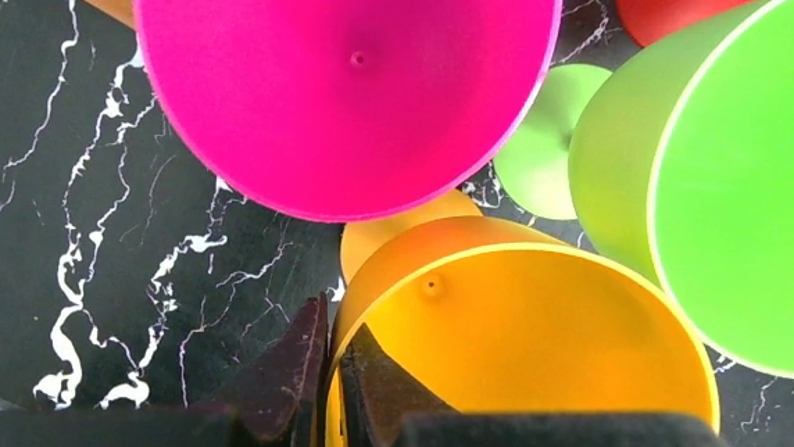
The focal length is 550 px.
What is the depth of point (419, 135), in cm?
14.0
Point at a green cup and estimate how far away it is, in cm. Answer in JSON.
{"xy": [725, 217], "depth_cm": 16.7}
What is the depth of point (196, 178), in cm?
28.0
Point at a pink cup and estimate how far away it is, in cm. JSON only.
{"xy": [344, 61], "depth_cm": 19.9}
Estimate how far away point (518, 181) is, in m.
0.268
